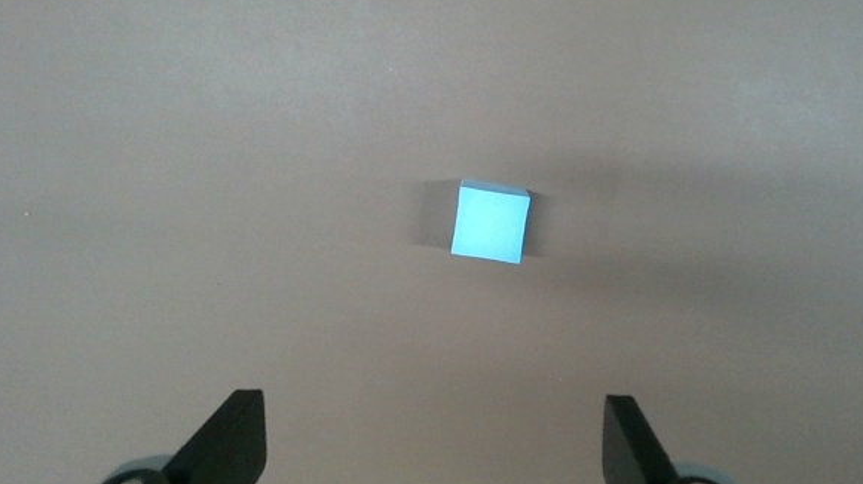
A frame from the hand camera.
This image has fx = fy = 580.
In tool terms, how much left/right and up/down until the tool tip points at the light blue block? 0.027 metres to the right; 0.033 metres up
how far in front of the tool tip is the light blue block, along the approach 0.337 metres
